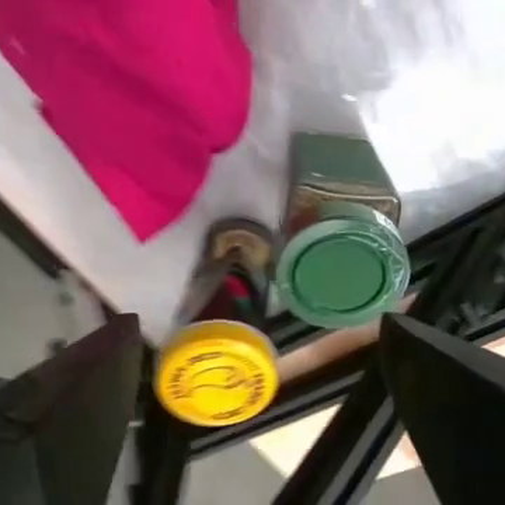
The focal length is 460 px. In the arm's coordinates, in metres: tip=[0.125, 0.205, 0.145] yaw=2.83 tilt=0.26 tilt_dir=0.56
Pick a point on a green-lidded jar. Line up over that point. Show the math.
Green-lidded jar: at (341, 267)
Spot straight below the gripper: (286, 152)
Gap right in the image ≈ 0.023 m
Gap up in the image ≈ -0.009 m
Image right, in the arm's axes = (cos(yaw), sin(yaw)) = (cos(2.83), sin(2.83)) = (-0.952, 0.307)
Image up, in the arm's axes = (-sin(yaw), cos(yaw)) = (-0.307, -0.952)
Move = gap right × image right + gap up × image up = 0.023 × (-0.952, 0.307) + (-0.009) × (-0.307, -0.952) = (-0.019, 0.016) m
Goal = tip + move = (0.125, 0.205) + (-0.019, 0.016) = (0.106, 0.221) m
Length of the move = √((-0.019)² + 0.016²) = 0.025 m
Already lined up (within 0.02 m)? 0.025 ≥ 0.02, so no
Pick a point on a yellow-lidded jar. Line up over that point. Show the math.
Yellow-lidded jar: at (215, 372)
Spot straight below the gripper: (286, 152)
Gap right in the image ≈ -0.019 m
Gap up in the image ≈ -0.062 m
Image right, in the arm's axes = (cos(yaw), sin(yaw)) = (cos(2.83), sin(2.83)) = (-0.952, 0.307)
Image up, in the arm's axes = (-sin(yaw), cos(yaw)) = (-0.307, -0.952)
Move = gap right × image right + gap up × image up = -0.019 × (-0.952, 0.307) + (-0.062) × (-0.307, -0.952) = (0.037, 0.053) m
Goal = tip + move = (0.125, 0.205) + (0.037, 0.053) = (0.162, 0.258) m
Length of the move = √(0.037² + 0.053²) = 0.065 m
Already lined up (within 0.02 m)? 0.065 ≥ 0.02, so no
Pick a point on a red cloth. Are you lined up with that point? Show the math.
Red cloth: at (143, 98)
Spot straight below the gripper: (286, 152)
Gap right in the image ≈ -0.058 m
Gap up in the image ≈ 0.031 m
Image right, in the arm's axes = (cos(yaw), sin(yaw)) = (cos(2.83), sin(2.83)) = (-0.952, 0.307)
Image up, in the arm's axes = (-sin(yaw), cos(yaw)) = (-0.307, -0.952)
Move = gap right × image right + gap up × image up = -0.058 × (-0.952, 0.307) + 0.031 × (-0.307, -0.952) = (0.046, -0.047) m
Goal = tip + move = (0.125, 0.205) + (0.046, -0.047) = (0.171, 0.158) m
Length of the move = √(0.046² + (-0.047)²) = 0.066 m
Lined up (within 0.02 m)? 0.066 ≥ 0.02, so no
